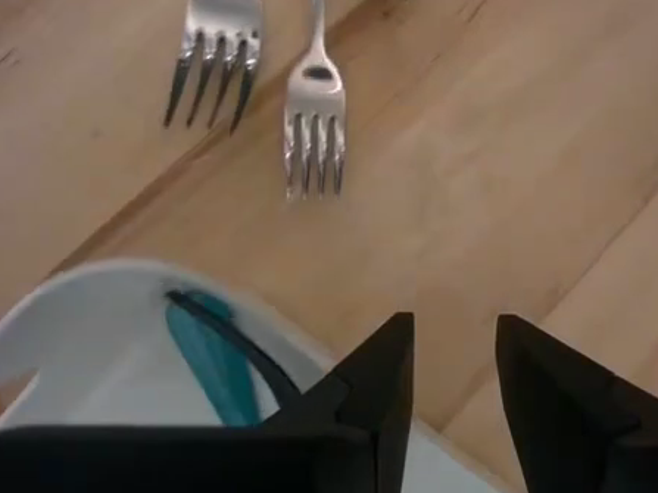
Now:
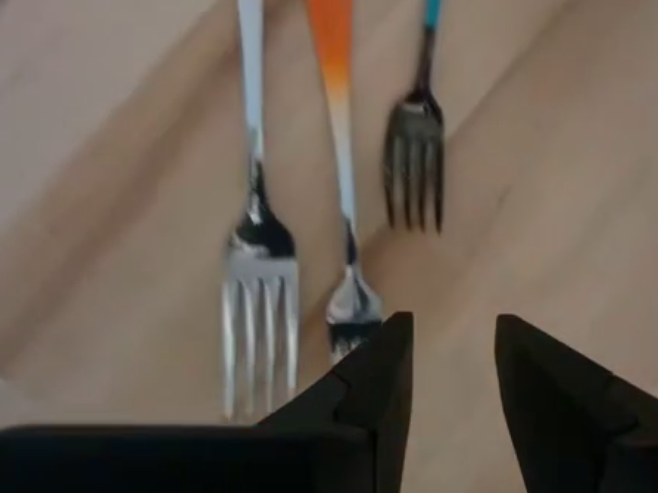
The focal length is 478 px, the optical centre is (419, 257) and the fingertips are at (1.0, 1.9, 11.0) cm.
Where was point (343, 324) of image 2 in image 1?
[303, 95]
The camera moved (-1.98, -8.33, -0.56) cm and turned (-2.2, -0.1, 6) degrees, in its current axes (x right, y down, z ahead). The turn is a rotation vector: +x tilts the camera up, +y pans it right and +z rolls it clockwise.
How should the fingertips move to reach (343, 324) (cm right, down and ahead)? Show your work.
Same point in image 1: (303, 95)
Lens distortion: small
Without the rotation = (303, 95) rotated by (2.2, 0.1, -6) degrees = (285, 88)
Disparity in y = 88 − 324 = -236 px
Pixels from centre = 88 − 257 = -169 px
Depth = (focal length × move down − pixels from centre × move ahead) / disparity = (478 × (-8.33) − (-169) × (-0.56)) / (-236) = (-3981.74 − 94.64) / (-236) = -4076.38 / (-236) = 17.3 cm
Right of the camera = (x − centre x) × depth / focal length = (343 − 419) × 17.3 / 478 = -2.8 cm
Down from the camera = (y − centre y) × depth / focal length = (324 − 257) × 17.3 / 478 = 2.4 cm
From the fingertips = (right, down, depth) − fingertips = (-2.8, 2.4, 17.3) − (1.0, 1.9, 11.0) = (-3.8, 0.5, 6.3) cm
If I closed now, would that point be between the fingertips? no
